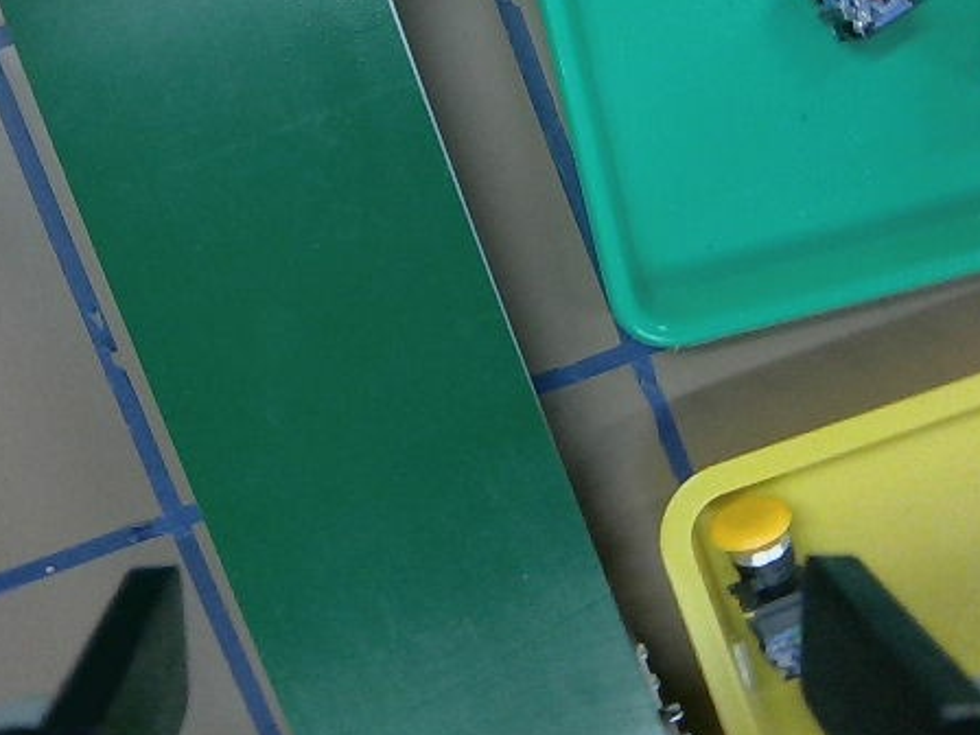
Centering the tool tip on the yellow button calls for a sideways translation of 143 millimetres right.
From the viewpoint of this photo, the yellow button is 470 millimetres away.
